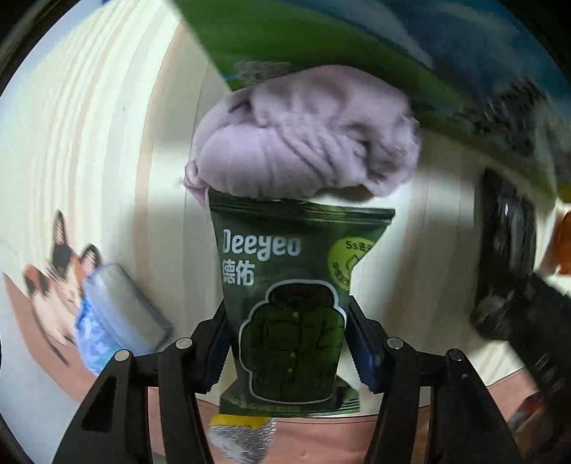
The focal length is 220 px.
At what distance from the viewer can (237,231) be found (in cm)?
8.6

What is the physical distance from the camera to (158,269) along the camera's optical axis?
0.475 ft

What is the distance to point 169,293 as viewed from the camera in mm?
146

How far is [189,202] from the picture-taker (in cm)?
13.8

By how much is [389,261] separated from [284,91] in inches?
4.57

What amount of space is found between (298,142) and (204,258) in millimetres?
98

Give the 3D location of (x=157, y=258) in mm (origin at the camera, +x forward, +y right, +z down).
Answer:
(144, -95, 18)

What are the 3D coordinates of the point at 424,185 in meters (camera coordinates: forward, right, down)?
(0.124, 0.092, -0.032)

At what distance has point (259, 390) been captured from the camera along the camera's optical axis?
0.084 meters

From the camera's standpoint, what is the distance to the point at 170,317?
5.84 inches

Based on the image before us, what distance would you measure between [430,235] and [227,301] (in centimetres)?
13.3

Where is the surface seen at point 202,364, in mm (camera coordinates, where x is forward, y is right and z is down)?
(66, -30, 47)

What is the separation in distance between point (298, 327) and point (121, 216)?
0.517ft

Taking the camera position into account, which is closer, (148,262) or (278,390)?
(278,390)

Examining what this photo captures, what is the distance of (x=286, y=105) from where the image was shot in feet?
0.274

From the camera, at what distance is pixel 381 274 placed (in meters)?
0.134

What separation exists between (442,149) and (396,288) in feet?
0.340

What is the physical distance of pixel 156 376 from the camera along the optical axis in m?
0.059

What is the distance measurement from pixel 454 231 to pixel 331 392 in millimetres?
134

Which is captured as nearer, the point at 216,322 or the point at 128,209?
the point at 216,322
